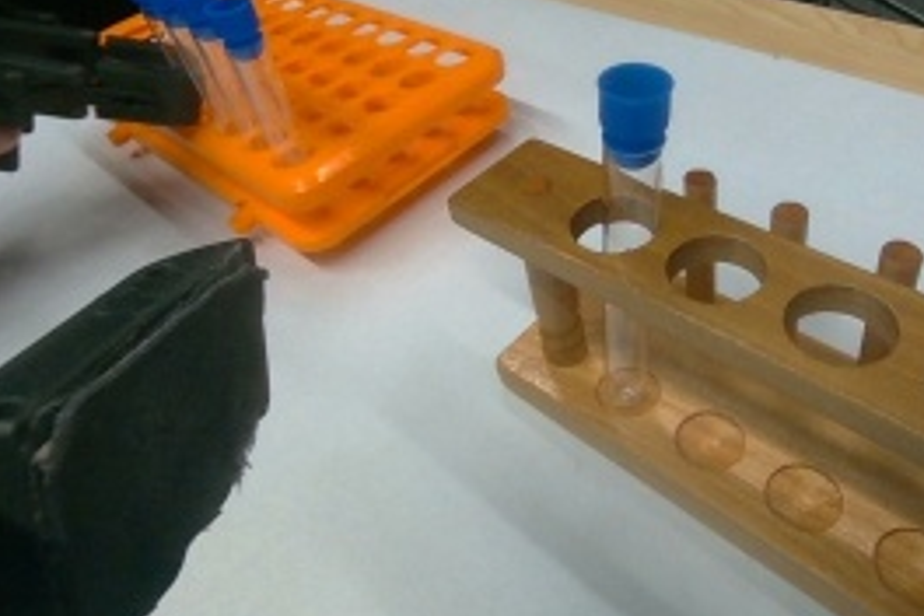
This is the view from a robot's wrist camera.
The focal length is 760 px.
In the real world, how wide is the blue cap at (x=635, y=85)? 0.014m.
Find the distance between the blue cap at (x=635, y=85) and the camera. 0.164m.
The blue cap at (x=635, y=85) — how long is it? 0.022m.
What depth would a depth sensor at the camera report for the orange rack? 0.328m.
